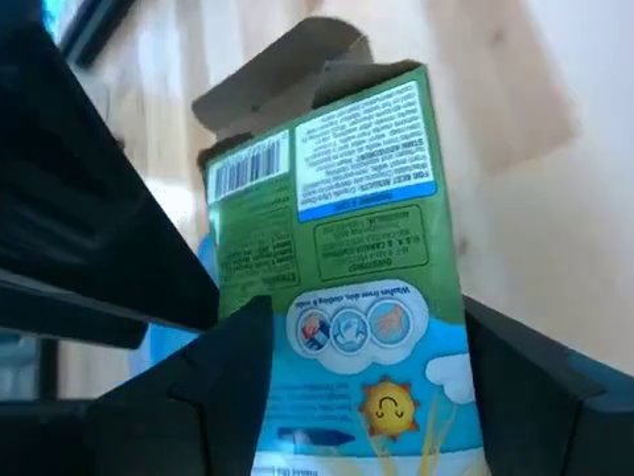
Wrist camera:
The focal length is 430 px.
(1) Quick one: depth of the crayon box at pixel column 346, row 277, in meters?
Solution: 0.092 m
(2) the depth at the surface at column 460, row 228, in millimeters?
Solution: 197 mm
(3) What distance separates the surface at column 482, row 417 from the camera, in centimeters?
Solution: 8.6 cm
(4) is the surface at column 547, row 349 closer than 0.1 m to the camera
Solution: Yes
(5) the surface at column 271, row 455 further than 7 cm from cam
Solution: Yes
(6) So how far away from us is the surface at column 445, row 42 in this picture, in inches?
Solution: 8.4 in
